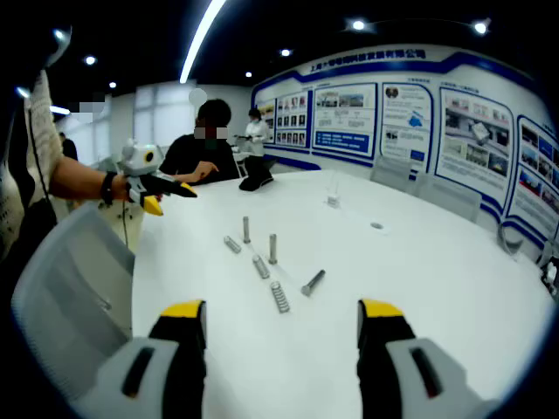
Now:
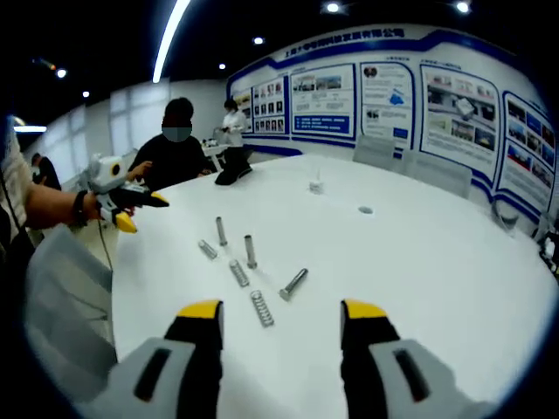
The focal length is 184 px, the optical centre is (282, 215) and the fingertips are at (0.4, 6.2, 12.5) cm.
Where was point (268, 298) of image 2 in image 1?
[286, 289]
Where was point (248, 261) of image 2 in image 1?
[270, 258]
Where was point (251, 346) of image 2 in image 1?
[268, 330]
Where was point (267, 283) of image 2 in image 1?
[286, 278]
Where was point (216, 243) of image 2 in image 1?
[240, 240]
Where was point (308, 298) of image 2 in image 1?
[325, 297]
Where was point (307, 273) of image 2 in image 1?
[324, 274]
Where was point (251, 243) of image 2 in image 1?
[275, 242]
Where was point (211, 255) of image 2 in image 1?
[235, 250]
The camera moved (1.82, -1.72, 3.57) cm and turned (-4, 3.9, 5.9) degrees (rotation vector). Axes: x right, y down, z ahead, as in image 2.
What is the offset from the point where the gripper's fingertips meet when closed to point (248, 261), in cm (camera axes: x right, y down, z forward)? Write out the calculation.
In image 1: (270, 258)
Lens distortion: too large to triangulate
Depth ≈ 28.1 cm
Right of the camera ≈ -5.4 cm
Down from the camera ≈ 7.2 cm
From the fingertips = (right, down, depth) − fingertips = (-5.4, 7.2, 28.1) − (0.4, 6.2, 12.5) = (-5.8, 1.0, 15.6) cm
Between the fingers? no
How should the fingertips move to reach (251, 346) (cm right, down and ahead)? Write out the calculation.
In image 1: (268, 330)
Lens distortion: too large to triangulate
Depth ≈ 16.8 cm
Right of the camera ≈ -3.4 cm
Down from the camera ≈ 14.7 cm
From the fingertips = (right, down, depth) − fingertips = (-3.4, 14.7, 16.8) − (0.4, 6.2, 12.5) = (-3.8, 8.5, 4.3) cm
Between the fingers? no
